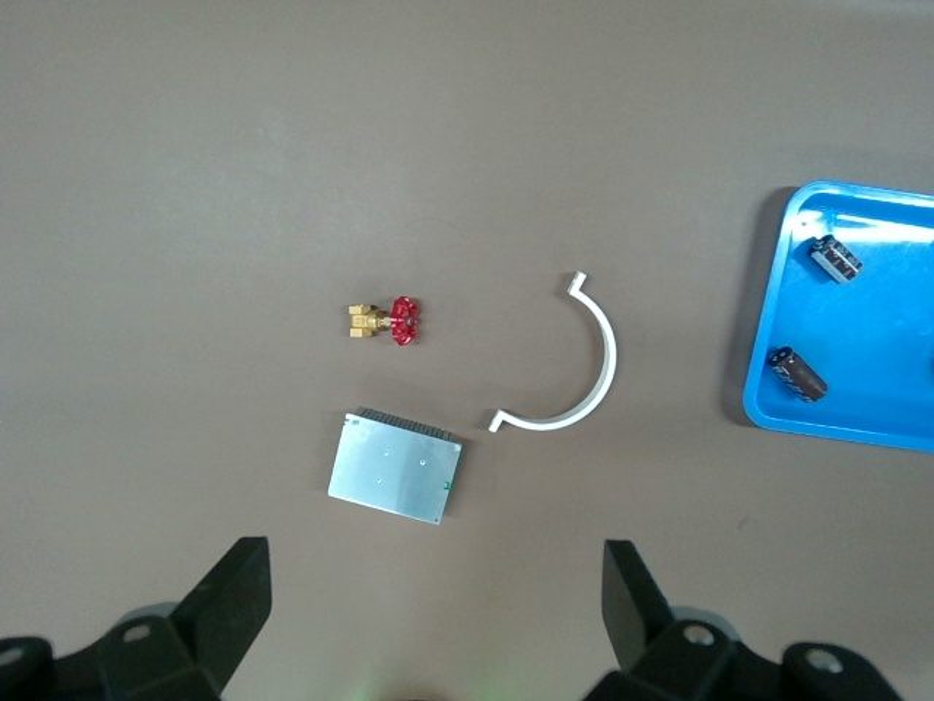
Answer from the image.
How much is the width of the grey metal box at (x=394, y=463)?
12.9cm
Quick one: depth of the tray at (x=864, y=329)?
61.8cm
Next, the distance between the grey metal box at (x=394, y=463) and the tray at (x=864, y=329).
53.8cm
